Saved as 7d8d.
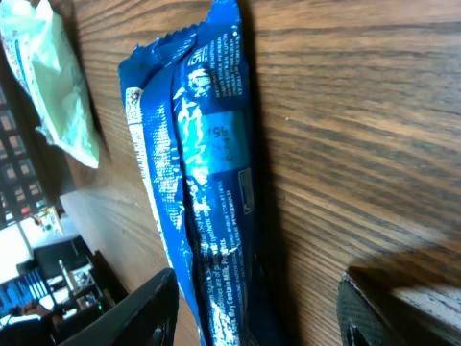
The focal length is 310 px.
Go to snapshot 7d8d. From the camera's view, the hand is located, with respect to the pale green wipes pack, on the right.
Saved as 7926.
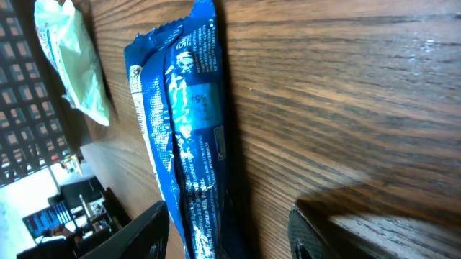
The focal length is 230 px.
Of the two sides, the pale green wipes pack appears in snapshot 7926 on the left.
